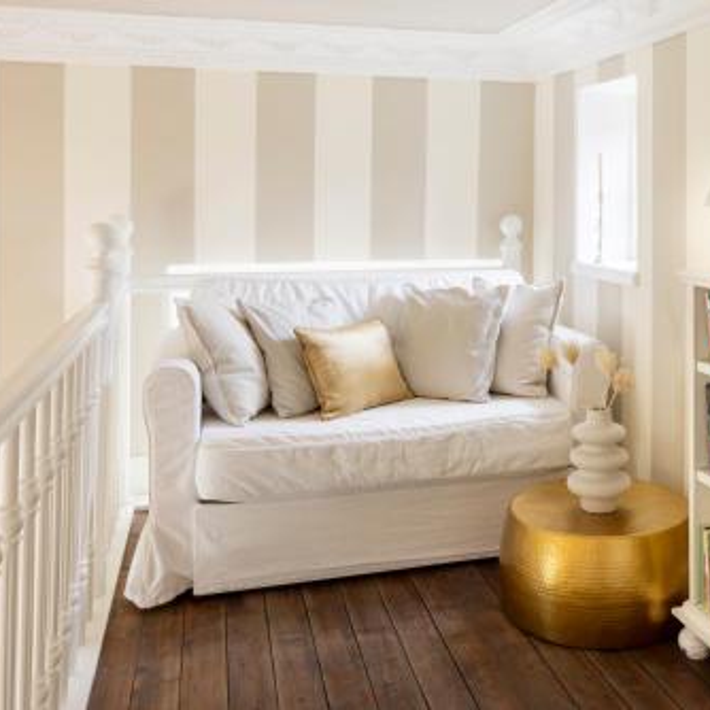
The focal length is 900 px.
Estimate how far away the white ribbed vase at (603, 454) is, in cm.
284.8
